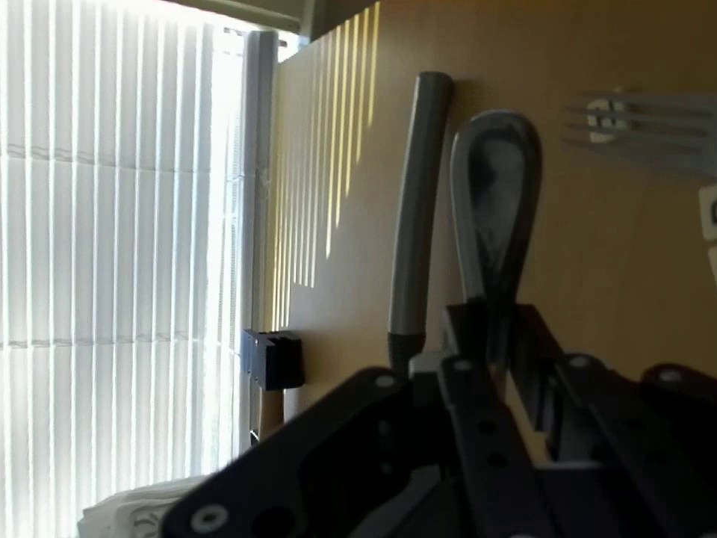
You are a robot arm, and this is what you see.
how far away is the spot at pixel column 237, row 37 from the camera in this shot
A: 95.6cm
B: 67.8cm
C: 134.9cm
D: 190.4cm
B
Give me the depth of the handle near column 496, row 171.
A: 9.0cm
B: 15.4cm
B
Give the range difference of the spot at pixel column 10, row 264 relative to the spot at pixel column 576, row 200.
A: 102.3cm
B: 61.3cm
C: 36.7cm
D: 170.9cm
C
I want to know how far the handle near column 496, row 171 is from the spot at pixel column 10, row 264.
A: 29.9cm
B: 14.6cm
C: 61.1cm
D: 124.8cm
C
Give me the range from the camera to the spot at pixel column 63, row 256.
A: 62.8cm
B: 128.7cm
A
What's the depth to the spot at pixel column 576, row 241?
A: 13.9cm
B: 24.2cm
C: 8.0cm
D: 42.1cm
B
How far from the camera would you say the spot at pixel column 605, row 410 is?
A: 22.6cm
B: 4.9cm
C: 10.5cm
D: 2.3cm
C
